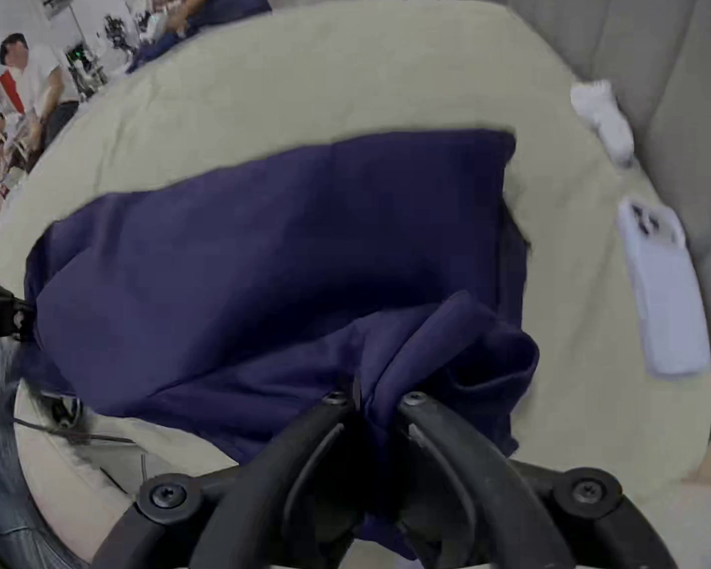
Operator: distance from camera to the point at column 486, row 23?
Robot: 327 millimeters
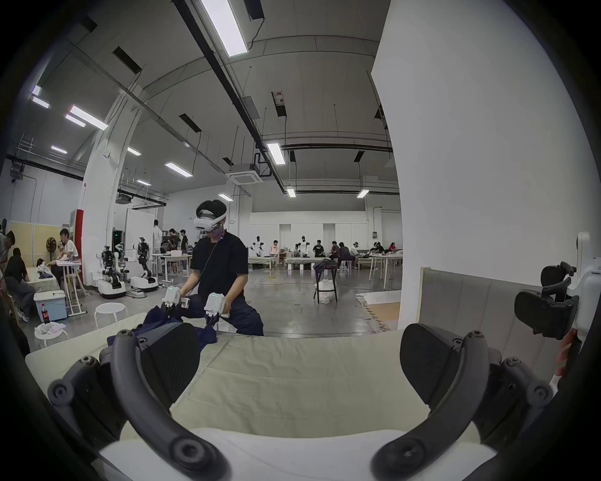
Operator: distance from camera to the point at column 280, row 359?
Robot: 678 millimeters
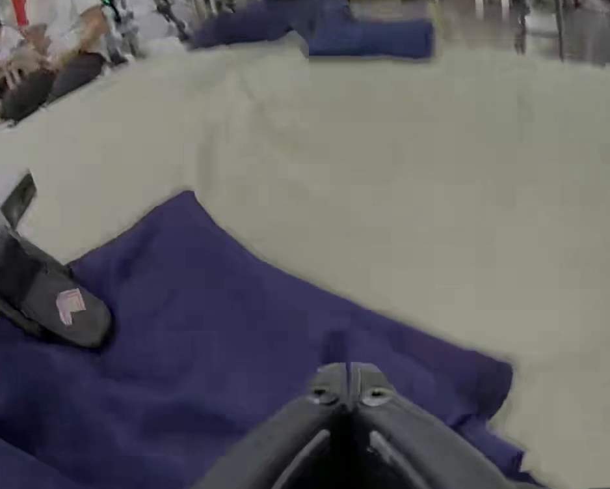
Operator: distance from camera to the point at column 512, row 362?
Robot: 200 millimeters
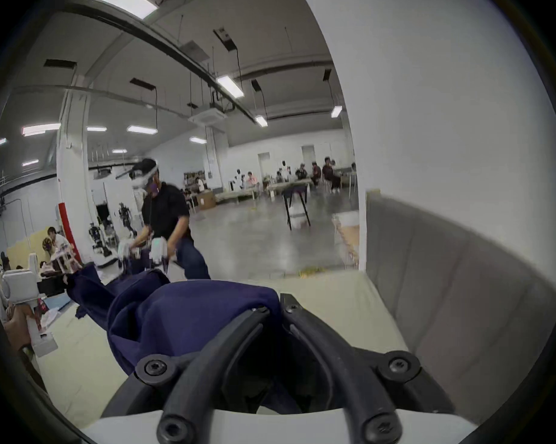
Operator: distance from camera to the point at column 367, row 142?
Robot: 699 millimeters
